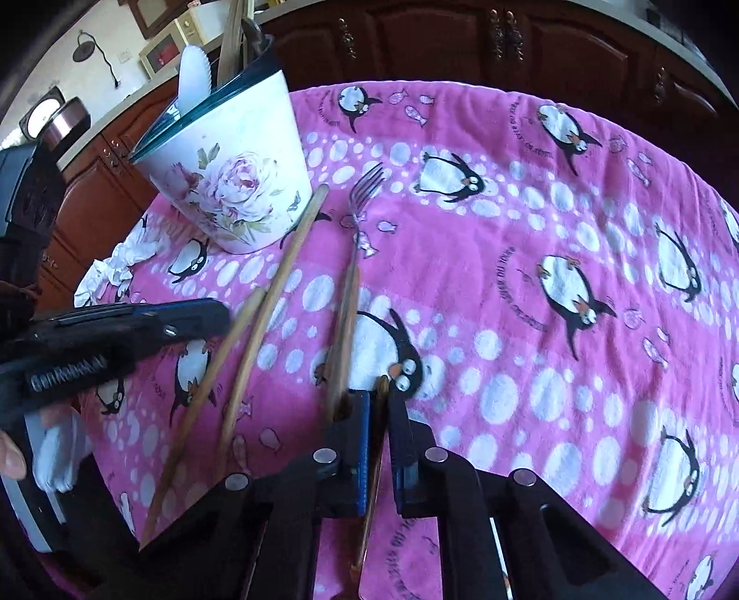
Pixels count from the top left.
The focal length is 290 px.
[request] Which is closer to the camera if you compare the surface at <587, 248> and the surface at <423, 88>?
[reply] The surface at <587, 248>.
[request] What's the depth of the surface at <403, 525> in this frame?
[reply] 9.7 cm.
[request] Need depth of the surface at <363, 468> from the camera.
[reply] 7.6 cm.
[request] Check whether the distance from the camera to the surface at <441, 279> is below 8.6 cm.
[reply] No.
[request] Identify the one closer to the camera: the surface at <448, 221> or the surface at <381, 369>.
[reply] The surface at <381, 369>.
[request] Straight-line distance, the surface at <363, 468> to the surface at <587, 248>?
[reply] 17.6 cm.
